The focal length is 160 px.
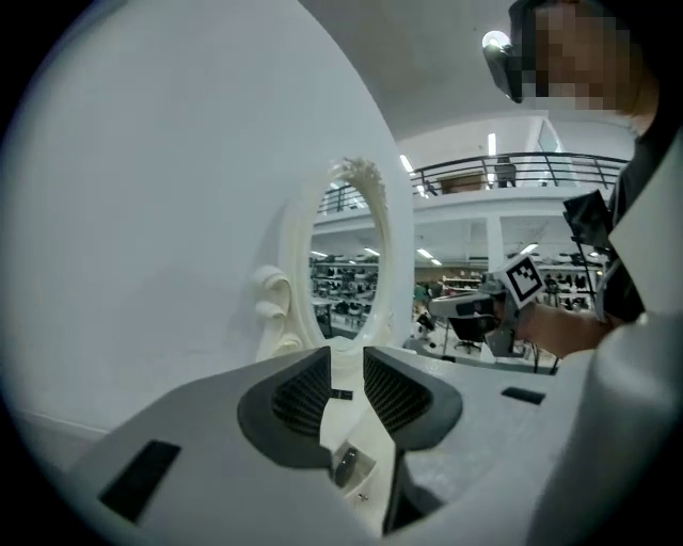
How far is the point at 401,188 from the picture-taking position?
1.014 m

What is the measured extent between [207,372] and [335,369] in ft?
1.034

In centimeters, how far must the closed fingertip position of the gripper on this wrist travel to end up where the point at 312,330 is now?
25.6

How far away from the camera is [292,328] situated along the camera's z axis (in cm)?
30.8

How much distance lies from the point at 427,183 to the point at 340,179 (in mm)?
3468

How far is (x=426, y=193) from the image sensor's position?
3018 mm

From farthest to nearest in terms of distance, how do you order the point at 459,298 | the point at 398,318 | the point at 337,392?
the point at 398,318, the point at 337,392, the point at 459,298

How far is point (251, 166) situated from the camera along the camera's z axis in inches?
11.17

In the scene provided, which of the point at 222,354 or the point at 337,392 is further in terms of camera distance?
the point at 337,392

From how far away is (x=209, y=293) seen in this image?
0.242 m

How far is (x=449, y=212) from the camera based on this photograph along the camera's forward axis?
8.491 ft

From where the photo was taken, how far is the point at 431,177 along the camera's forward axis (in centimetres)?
291.8

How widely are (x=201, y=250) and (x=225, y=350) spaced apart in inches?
7.81

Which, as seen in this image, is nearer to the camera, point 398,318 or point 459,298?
point 459,298

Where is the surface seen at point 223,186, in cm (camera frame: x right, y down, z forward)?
(-23.4, -16.3, 24.7)

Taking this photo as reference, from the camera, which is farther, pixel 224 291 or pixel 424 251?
pixel 424 251

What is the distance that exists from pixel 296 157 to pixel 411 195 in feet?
3.760

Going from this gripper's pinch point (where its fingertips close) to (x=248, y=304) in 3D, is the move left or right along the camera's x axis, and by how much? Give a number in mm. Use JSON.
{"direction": "left", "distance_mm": 204}

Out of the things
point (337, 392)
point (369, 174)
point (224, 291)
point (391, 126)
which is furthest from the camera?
point (391, 126)

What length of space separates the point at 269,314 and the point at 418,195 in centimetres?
371.6

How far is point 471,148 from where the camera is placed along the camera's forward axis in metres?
3.161

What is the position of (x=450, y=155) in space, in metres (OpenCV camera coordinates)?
(3.087, -3.352, 3.575)

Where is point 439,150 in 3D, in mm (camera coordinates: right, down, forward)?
(2698, -3416, 3576)

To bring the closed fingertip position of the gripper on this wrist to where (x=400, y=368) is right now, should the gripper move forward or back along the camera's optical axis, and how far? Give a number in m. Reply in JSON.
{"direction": "back", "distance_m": 0.035}

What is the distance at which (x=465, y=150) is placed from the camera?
129.21 inches

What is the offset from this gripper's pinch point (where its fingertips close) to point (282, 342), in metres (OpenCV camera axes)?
(-0.129, 0.088, 0.176)

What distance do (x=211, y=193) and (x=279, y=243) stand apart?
16.6 centimetres
